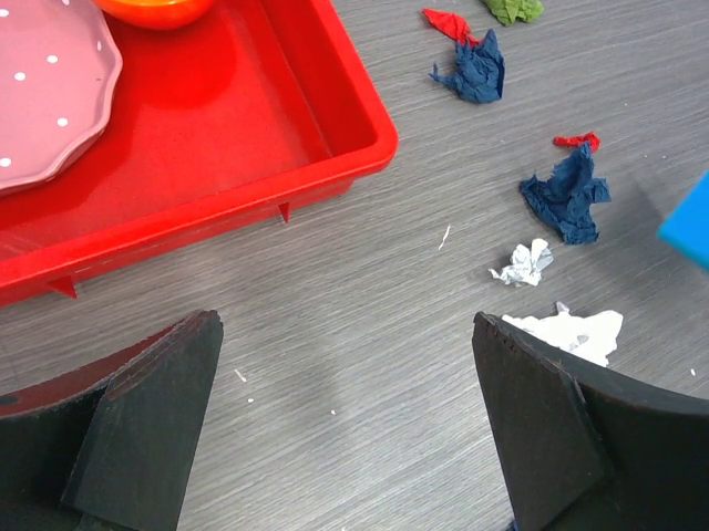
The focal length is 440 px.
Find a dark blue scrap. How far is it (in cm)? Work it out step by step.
Pixel: (562, 199)
Endpoints: (543, 220), (606, 181)
Size in the image = sqrt((606 - 543)**2 + (220 - 181)**2) = 74 px
Physical size ~ 5.6 cm
Distance from the camera = focal length * physical size / size in the image = 440 * 5.6 / 74 = 33.3 cm
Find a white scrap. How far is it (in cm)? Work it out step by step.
Pixel: (527, 262)
Endpoints: (513, 252), (538, 281)
Size in the image = sqrt((538 - 513)**2 + (281 - 252)**2) = 38 px
Physical size ~ 2.9 cm
Distance from the camera = focal length * physical size / size in the image = 440 * 2.9 / 38 = 33.6 cm
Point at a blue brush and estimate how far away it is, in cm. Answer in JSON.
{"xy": [685, 231], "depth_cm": 29.6}
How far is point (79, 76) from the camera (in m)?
0.31
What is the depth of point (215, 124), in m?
0.33
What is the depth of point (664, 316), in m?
0.37
